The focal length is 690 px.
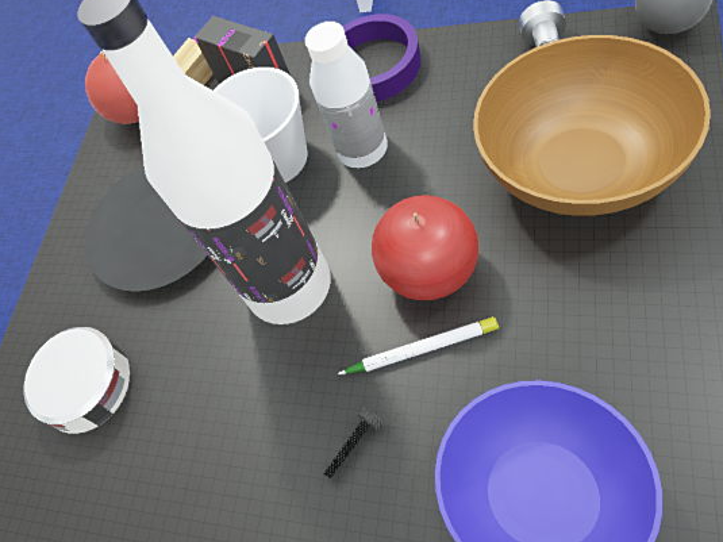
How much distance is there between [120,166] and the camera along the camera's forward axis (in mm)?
693

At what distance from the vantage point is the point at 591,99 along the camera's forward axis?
1.928 feet

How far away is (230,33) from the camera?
64.3cm

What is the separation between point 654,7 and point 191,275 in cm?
44.8

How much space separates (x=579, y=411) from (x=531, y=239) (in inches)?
5.83

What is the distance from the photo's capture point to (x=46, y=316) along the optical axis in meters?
0.620

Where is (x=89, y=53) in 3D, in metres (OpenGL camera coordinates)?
(-0.949, 0.762, -2.292)

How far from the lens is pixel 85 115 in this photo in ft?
7.016

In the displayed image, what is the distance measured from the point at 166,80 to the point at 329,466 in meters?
0.285

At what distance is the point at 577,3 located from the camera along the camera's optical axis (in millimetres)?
1896

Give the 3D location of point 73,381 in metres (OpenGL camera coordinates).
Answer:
(-0.234, -0.090, -0.537)

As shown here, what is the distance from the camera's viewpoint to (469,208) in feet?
1.899

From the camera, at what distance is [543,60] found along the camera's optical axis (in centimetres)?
57.5

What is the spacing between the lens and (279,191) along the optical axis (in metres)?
0.455

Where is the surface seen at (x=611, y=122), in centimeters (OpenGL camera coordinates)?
(20.0, 12.1, -58.3)

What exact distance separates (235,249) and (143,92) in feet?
0.438
